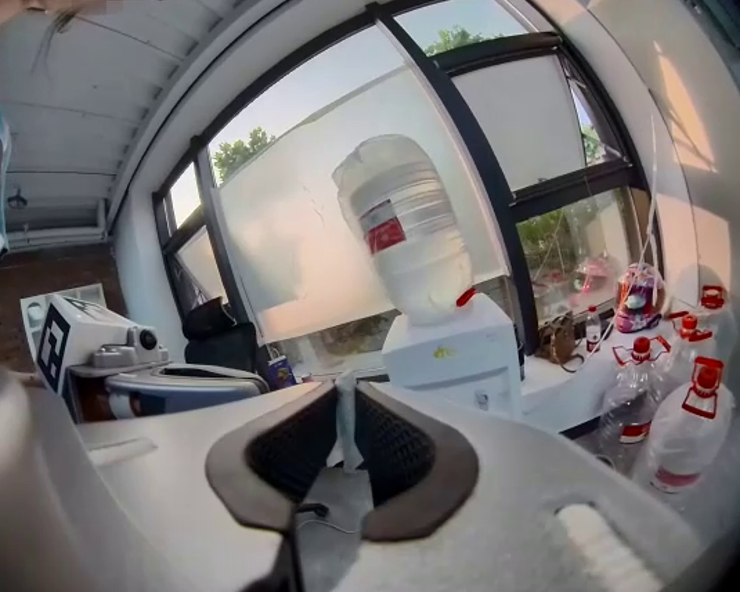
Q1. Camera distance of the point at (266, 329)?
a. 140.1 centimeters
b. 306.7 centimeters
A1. a

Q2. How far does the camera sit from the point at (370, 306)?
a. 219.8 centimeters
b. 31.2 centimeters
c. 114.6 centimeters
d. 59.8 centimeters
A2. c

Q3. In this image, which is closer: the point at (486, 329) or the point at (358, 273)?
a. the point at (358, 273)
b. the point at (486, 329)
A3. b

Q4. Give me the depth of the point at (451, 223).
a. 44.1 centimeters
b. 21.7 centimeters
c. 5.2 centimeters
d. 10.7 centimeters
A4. a

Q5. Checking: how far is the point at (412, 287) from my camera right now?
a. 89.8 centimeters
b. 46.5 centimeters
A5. b

